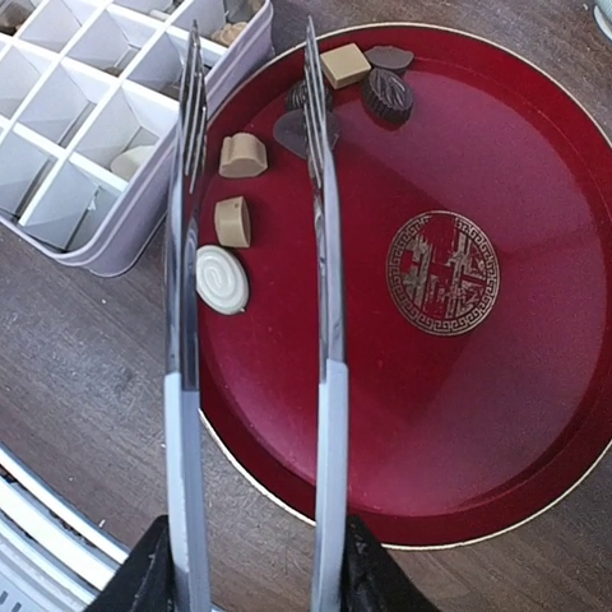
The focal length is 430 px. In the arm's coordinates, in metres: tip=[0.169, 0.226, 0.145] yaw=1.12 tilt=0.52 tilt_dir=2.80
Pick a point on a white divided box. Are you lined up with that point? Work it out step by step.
White divided box: pixel (50, 88)
Where the gripper would land: (273, 429)
Gap right in the image: about -0.118 m
Gap up in the image: about 0.189 m
Image right, in the arm's axes = (cos(yaw), sin(yaw)) = (cos(1.12), sin(1.12)) = (0.436, 0.900)
Image up, in the arm's axes = (-sin(yaw), cos(yaw)) = (-0.900, 0.436)
Move = gap right * image right + gap up * image up = -0.118 * (0.436, 0.900) + 0.189 * (-0.900, 0.436) = (-0.222, -0.024) m
Target = tip + move = (0.169, 0.226) + (-0.222, -0.024) = (-0.053, 0.202) m
Length of the move = sqrt((-0.222)^2 + (-0.024)^2) = 0.223 m
Lined up (within 0.02 m)? 0.223 >= 0.02, so no
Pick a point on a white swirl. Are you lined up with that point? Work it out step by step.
White swirl: pixel (221, 273)
Where the gripper would land: (273, 429)
Gap right in the image: about -0.024 m
Gap up in the image: about 0.083 m
Image right, in the arm's axes = (cos(yaw), sin(yaw)) = (cos(1.12), sin(1.12)) = (0.436, 0.900)
Image up, in the arm's axes = (-sin(yaw), cos(yaw)) = (-0.900, 0.436)
Move = gap right * image right + gap up * image up = -0.024 * (0.436, 0.900) + 0.083 * (-0.900, 0.436) = (-0.085, 0.015) m
Target = tip + move = (0.169, 0.226) + (-0.085, 0.015) = (0.084, 0.241) m
Length of the move = sqrt((-0.085)^2 + 0.015^2) = 0.086 m
Lined up (within 0.02 m)? 0.086 >= 0.02, so no
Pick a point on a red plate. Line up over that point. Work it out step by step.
Red plate: pixel (478, 423)
Where the gripper would land: (273, 429)
Gap right in the image: about 0.119 m
Gap up in the image: about -0.005 m
Image right, in the arm's axes = (cos(yaw), sin(yaw)) = (cos(1.12), sin(1.12)) = (0.436, 0.900)
Image up, in the arm's axes = (-sin(yaw), cos(yaw)) = (-0.900, 0.436)
Move = gap right * image right + gap up * image up = 0.119 * (0.436, 0.900) + (-0.005) * (-0.900, 0.436) = (0.056, 0.105) m
Target = tip + move = (0.169, 0.226) + (0.056, 0.105) = (0.225, 0.331) m
Length of the move = sqrt(0.056^2 + 0.105^2) = 0.119 m
Already lined up (within 0.02 m)? 0.119 >= 0.02, so no
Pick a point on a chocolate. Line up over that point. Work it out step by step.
Chocolate: pixel (388, 96)
Where the gripper would land: (273, 429)
Gap right in the image: about 0.072 m
Gap up in the image: about 0.182 m
Image right, in the arm's axes = (cos(yaw), sin(yaw)) = (cos(1.12), sin(1.12)) = (0.436, 0.900)
Image up, in the arm's axes = (-sin(yaw), cos(yaw)) = (-0.900, 0.436)
Move = gap right * image right + gap up * image up = 0.072 * (0.436, 0.900) + 0.182 * (-0.900, 0.436) = (-0.132, 0.144) m
Target = tip + move = (0.169, 0.226) + (-0.132, 0.144) = (0.037, 0.370) m
Length of the move = sqrt((-0.132)^2 + 0.144^2) = 0.195 m
Already lined up (within 0.02 m)? 0.195 >= 0.02, so no
